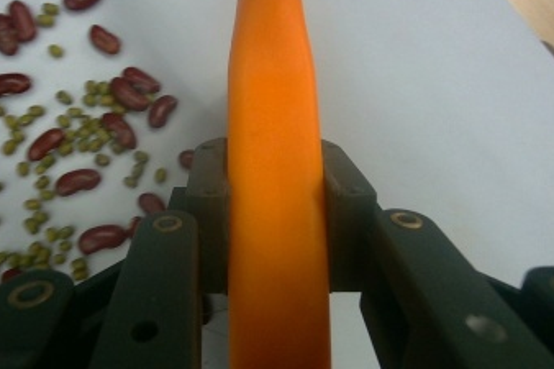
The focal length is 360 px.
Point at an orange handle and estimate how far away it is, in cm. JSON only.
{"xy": [279, 264], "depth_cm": 7.0}
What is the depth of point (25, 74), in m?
0.128
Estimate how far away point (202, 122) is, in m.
0.146
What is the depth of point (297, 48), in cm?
7.6
